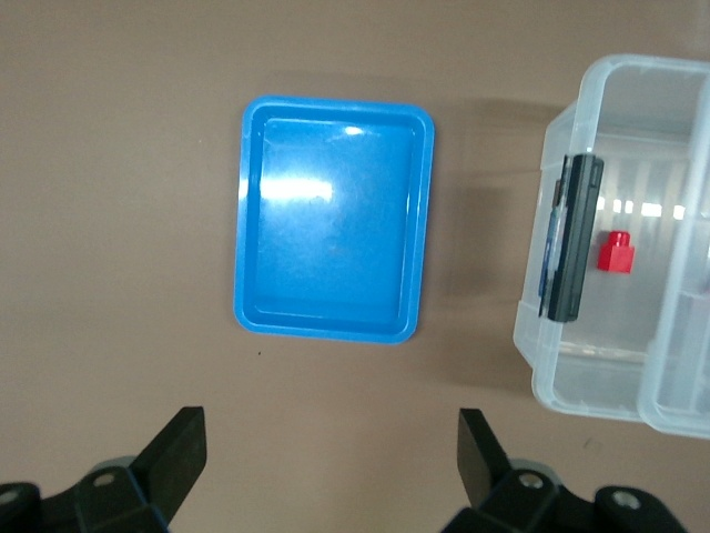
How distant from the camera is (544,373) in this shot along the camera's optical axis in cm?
47.2

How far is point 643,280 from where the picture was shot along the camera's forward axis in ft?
2.039

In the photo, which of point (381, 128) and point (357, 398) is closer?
point (381, 128)

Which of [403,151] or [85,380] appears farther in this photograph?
[85,380]

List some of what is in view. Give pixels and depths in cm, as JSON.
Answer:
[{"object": "blue tray", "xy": [333, 217], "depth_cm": 62.6}, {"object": "red block", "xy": [616, 252], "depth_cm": 58.8}]

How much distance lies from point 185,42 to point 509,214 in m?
0.524

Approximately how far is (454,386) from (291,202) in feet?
1.204

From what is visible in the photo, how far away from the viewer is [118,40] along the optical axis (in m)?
0.608

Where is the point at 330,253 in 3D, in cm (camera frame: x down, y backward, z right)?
(-2.6, -63.2, -4.2)

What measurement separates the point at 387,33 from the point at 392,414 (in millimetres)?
554

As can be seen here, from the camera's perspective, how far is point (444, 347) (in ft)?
2.109

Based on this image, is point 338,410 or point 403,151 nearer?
point 403,151

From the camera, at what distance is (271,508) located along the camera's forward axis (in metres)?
0.681

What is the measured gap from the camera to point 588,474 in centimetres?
65.8

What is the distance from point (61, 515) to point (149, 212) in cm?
60.4

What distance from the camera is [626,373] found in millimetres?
607

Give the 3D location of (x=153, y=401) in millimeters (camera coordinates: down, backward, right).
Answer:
(203, -667, -320)

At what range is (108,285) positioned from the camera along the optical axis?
0.648m
